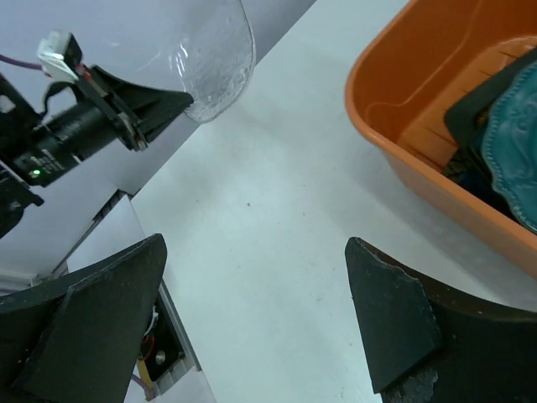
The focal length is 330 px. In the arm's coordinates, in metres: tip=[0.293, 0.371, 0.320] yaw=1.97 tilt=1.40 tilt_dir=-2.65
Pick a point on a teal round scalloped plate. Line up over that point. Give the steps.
Teal round scalloped plate: pixel (509, 138)
Going straight down, the gripper lands at: (389, 326)
Gap right in the image ≈ 0.148 m
Gap up in the image ≈ 0.131 m
Image right, in the arm's axes = (cos(yaw), sin(yaw)) = (cos(1.97), sin(1.97)) = (-0.389, 0.921)
Image up, in the arm's axes = (-sin(yaw), cos(yaw)) = (-0.921, -0.389)
Move = gap right × image right + gap up × image up = 0.148 × (-0.389, 0.921) + 0.131 × (-0.921, -0.389) = (-0.178, 0.085) m
New position = tip + move = (0.293, 0.371) + (-0.178, 0.085) = (0.115, 0.456) m
Length of the move = √((-0.178)² + 0.085²) = 0.197 m
Lined up before the move (within 0.02 m)? 0.197 ≥ 0.02, so no
